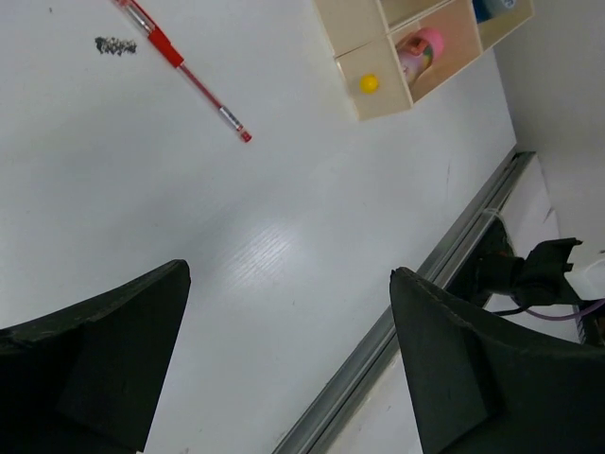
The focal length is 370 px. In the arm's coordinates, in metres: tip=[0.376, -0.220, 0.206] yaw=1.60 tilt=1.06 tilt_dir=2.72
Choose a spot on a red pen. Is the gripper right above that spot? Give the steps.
Red pen: pixel (154, 33)
Going straight down, the gripper lands at: (154, 254)
Offset right in the picture: about -0.008 m
Offset up in the picture: about 0.171 m
Picture right, in the arm's axes = (cos(yaw), sin(yaw)) = (cos(1.60), sin(1.60)) = (-0.029, 1.000)
Picture up, in the arm's axes = (-sin(yaw), cos(yaw)) = (-1.000, -0.029)
Move = offset right * picture right + offset up * picture up = -0.008 * (-0.029, 1.000) + 0.171 * (-1.000, -0.029) = (-0.171, -0.013) m
Goal = tip + move = (0.376, -0.220) + (-0.171, -0.013) = (0.205, -0.233) m
Distance to move = sqrt((-0.171)^2 + (-0.013)^2) = 0.171 m
Lined up (within 0.02 m)? 0.171 >= 0.02, so no
